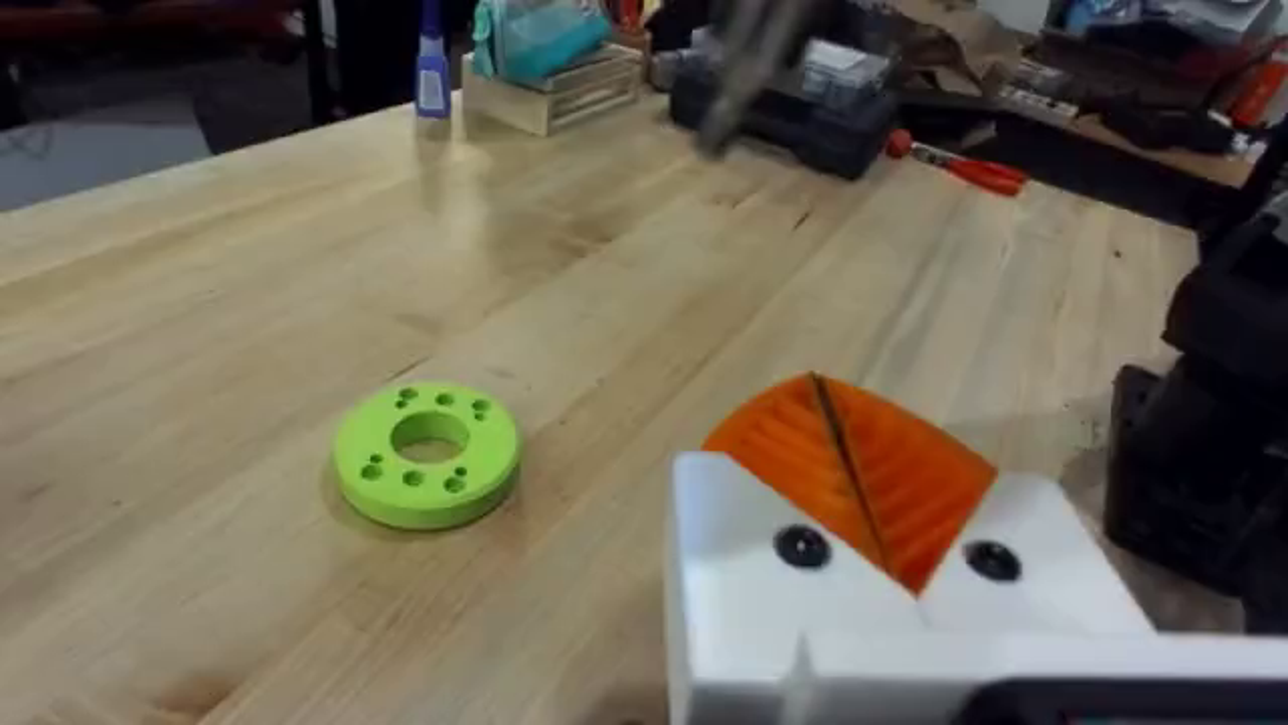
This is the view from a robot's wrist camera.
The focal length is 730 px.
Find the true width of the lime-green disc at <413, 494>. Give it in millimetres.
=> About 85 mm.
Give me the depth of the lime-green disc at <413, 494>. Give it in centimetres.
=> About 33.3 cm.
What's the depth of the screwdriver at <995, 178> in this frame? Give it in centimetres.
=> About 82.3 cm.
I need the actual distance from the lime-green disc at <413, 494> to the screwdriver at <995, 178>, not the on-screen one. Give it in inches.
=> About 29.6 in.
